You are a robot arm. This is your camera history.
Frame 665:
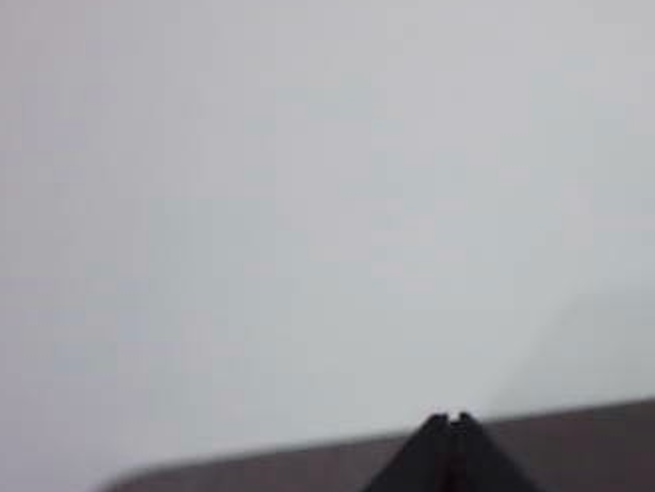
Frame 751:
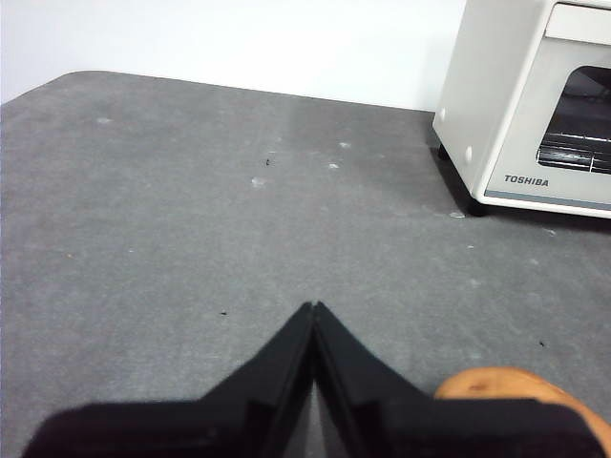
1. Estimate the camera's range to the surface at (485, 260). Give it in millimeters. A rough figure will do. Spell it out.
Three hundred seventy-seven millimetres.
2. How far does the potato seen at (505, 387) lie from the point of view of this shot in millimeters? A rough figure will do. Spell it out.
Two hundred eight millimetres.
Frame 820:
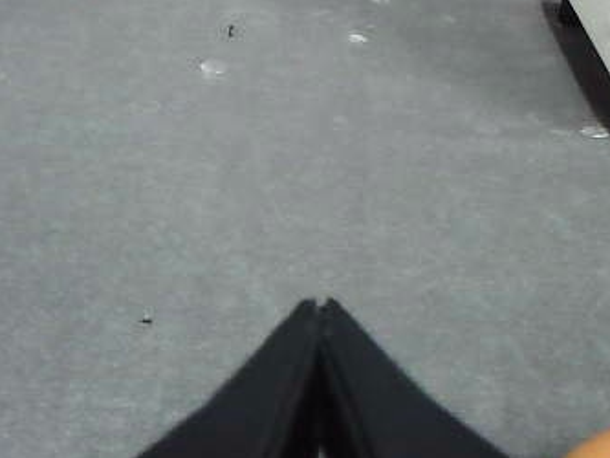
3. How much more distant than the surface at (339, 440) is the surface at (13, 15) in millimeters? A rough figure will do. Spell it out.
Three hundred sixty-four millimetres.
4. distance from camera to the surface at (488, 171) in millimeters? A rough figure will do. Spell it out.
Three hundred ninety-four millimetres.
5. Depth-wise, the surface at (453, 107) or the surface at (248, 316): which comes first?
The surface at (248, 316).
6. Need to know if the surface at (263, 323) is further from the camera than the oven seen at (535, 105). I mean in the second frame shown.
No.
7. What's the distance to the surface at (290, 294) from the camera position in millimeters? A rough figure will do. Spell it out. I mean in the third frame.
Three hundred thirteen millimetres.
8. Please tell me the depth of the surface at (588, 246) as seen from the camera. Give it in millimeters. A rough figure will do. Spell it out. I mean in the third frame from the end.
Eight hundred seven millimetres.
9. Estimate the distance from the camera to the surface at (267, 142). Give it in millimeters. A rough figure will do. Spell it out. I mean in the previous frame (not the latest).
Five hundred forty-three millimetres.
